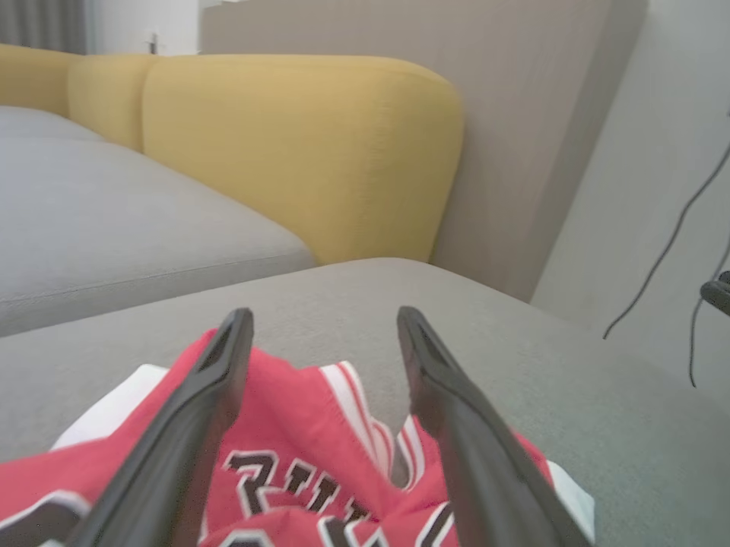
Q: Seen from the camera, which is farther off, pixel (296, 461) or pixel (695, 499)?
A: pixel (695, 499)
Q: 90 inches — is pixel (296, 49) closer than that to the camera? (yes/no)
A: yes
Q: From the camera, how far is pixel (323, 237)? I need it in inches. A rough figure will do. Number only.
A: 30
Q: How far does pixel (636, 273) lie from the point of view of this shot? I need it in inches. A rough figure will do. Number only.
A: 36
